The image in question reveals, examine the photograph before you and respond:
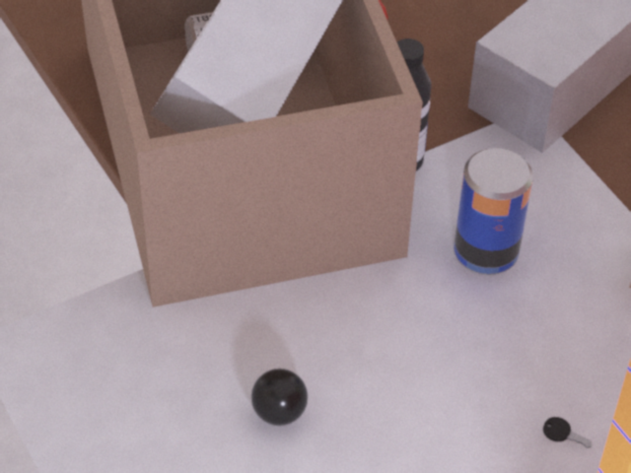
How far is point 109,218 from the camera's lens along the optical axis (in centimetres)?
259.8

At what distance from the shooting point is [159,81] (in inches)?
68.37

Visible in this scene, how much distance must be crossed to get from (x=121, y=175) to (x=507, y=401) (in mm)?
459

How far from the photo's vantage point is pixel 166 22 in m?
1.757

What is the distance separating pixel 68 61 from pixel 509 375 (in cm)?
62.4

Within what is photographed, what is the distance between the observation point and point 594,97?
170.9 centimetres

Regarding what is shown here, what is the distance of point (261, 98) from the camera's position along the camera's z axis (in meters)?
1.436

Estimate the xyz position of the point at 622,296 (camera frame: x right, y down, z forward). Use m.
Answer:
(0.303, 0.059, 1.557)

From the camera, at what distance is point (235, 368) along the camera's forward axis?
1.493 meters

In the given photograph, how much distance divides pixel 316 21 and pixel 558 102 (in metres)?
0.298

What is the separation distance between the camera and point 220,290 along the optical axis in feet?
5.071

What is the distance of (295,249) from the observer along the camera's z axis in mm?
1528

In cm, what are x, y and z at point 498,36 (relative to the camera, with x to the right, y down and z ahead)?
(19.2, -20.9, 165.3)

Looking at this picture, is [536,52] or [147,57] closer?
[536,52]

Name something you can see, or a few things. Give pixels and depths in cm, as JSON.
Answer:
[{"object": "can", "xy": [492, 211], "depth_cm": 149.3}, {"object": "key", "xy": [563, 432], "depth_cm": 144.9}]

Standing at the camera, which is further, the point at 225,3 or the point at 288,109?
the point at 288,109

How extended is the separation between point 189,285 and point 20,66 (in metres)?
1.405
